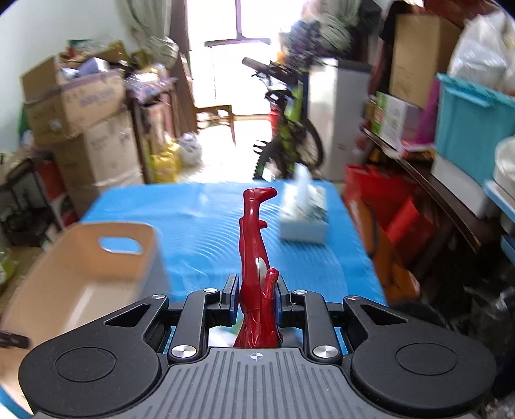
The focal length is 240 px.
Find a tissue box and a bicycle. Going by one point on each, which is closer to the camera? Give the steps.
Tissue box: at (297, 226), depth ≈ 42.9 cm
Bicycle: at (295, 141), depth ≈ 102.6 cm
Compare the depths: 42.9 < 102.6
Answer: tissue box
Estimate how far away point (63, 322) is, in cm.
27.8
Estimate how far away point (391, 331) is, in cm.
6.1
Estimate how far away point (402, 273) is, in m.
0.682
